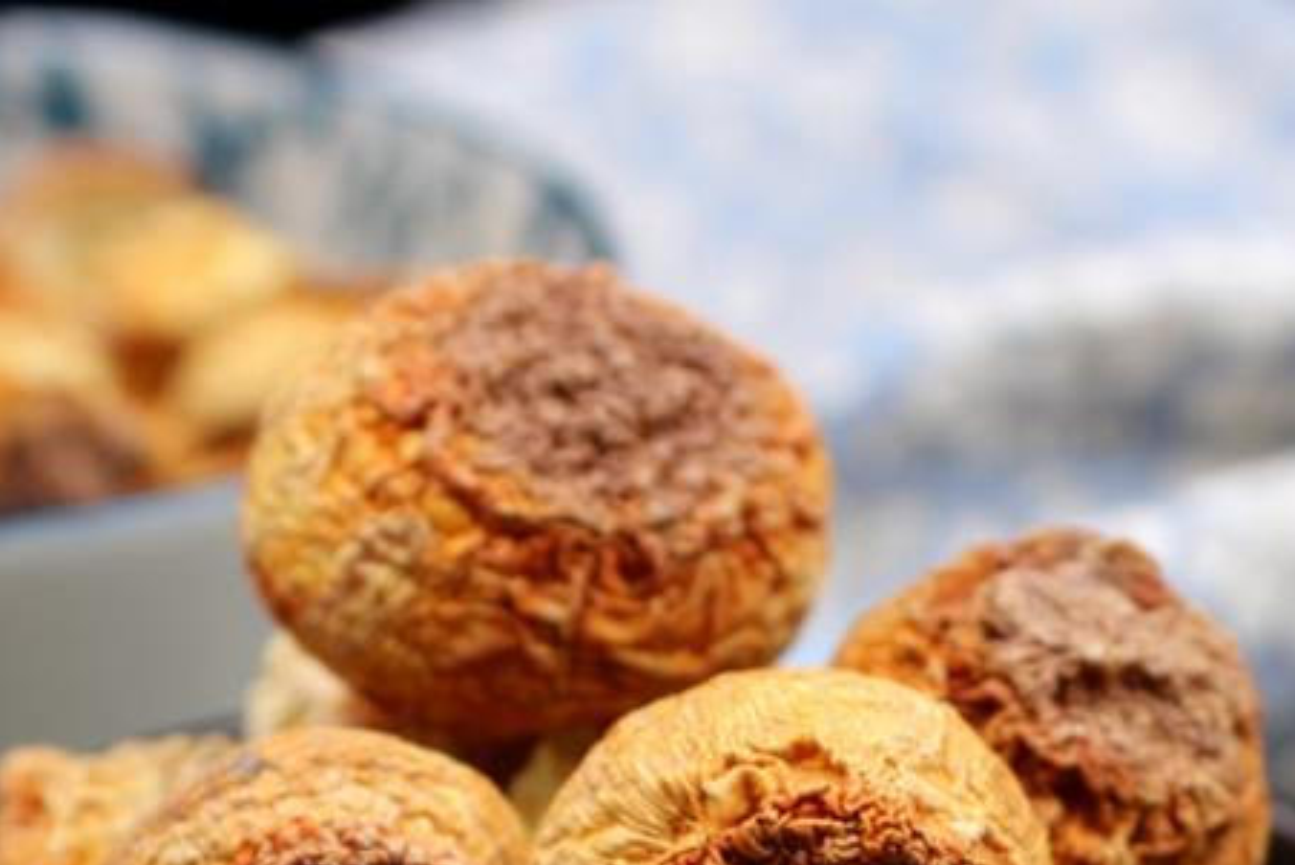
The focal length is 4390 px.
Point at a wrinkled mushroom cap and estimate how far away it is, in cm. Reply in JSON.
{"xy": [532, 504], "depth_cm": 22.4}
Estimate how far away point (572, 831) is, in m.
0.211
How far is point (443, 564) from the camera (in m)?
0.224
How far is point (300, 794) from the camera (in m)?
0.215
